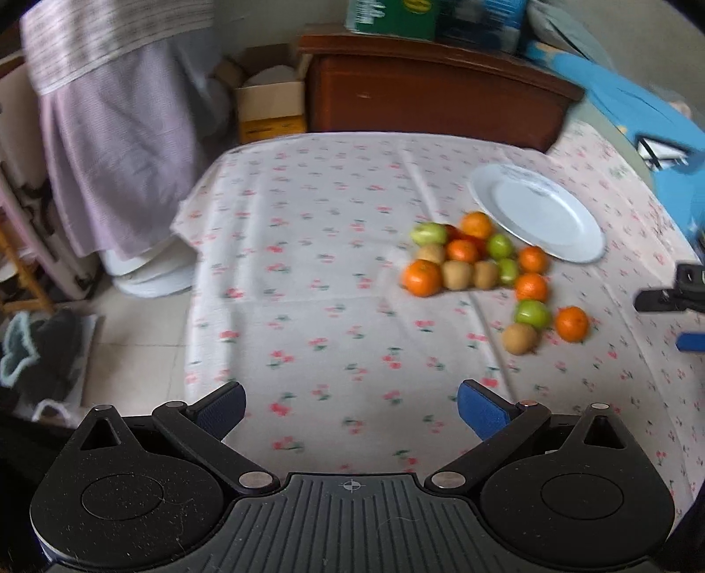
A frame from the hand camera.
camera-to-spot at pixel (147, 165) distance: 459 mm
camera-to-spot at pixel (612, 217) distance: 397 mm
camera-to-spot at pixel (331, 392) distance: 221 mm
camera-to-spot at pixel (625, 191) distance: 361 mm
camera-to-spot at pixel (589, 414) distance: 76 mm
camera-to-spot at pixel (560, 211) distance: 390 mm
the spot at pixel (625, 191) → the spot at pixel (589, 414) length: 503 mm
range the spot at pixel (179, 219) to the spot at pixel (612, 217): 697 mm
